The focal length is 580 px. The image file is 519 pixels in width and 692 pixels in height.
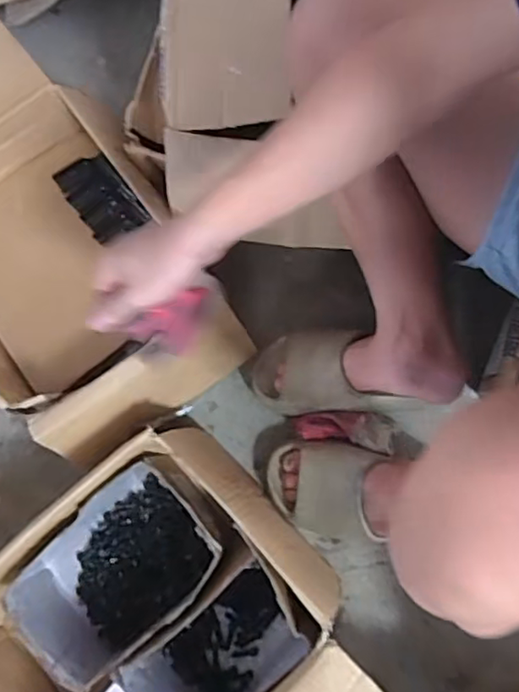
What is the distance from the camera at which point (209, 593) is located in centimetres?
66.4

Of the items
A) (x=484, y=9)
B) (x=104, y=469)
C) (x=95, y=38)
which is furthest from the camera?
(x=95, y=38)

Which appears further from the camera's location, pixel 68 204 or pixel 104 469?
pixel 68 204

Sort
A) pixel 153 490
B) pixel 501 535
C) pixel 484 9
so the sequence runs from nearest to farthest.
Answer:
1. pixel 501 535
2. pixel 484 9
3. pixel 153 490

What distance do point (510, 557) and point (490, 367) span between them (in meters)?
0.465

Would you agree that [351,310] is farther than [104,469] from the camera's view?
Yes

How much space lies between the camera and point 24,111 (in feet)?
2.523

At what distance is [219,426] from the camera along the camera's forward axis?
79.9 centimetres

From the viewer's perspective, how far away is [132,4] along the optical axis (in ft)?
2.982

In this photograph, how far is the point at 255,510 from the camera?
67.3cm

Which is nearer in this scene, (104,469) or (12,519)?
(104,469)

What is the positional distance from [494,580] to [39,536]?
550 mm

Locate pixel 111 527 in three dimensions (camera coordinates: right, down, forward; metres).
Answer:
(-0.180, 0.222, 0.770)

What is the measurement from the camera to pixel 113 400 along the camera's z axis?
704 mm

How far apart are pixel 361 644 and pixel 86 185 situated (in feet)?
2.295

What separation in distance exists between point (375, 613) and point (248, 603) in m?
0.158

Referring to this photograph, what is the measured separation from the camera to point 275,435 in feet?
2.532

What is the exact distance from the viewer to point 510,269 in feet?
1.826

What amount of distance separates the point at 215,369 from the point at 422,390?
0.263m

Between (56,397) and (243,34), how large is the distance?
462mm

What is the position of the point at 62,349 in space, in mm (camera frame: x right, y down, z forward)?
(-253, 1, 796)

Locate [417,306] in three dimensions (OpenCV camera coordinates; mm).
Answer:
(170, -43, 607)

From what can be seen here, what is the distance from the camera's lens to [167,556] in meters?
0.749
